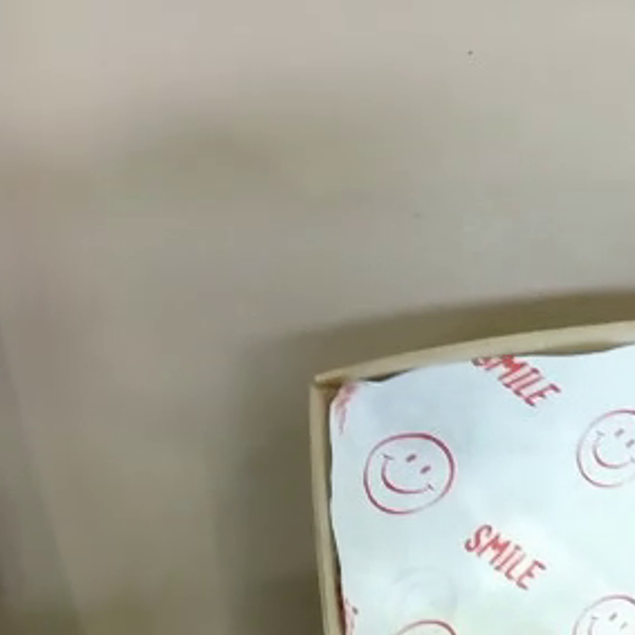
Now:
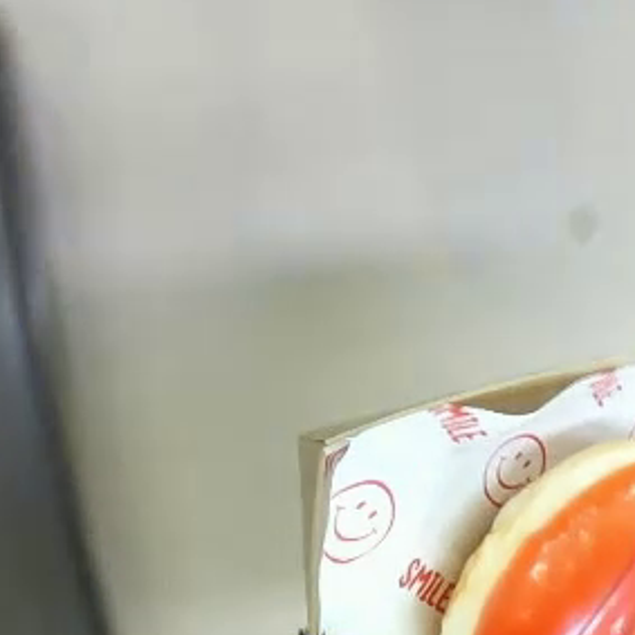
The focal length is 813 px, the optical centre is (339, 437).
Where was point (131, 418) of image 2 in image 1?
[40, 343]
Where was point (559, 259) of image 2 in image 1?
out of view
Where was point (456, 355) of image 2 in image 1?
out of view
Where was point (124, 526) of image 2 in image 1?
[44, 581]
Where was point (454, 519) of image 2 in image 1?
moved
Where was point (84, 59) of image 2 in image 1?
out of view
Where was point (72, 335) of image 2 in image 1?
out of view
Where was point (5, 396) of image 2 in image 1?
out of view
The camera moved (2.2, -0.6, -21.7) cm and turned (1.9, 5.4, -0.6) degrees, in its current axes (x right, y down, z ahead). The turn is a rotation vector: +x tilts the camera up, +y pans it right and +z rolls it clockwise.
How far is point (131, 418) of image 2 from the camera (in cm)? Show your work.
Match in image 1: (40, 343)
Lens distortion: too large to triangulate
Depth ≈ 36.7 cm
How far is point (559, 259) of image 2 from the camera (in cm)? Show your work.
Match in image 1: out of view, so can't triangulate
Depth ≈ 37.7 cm
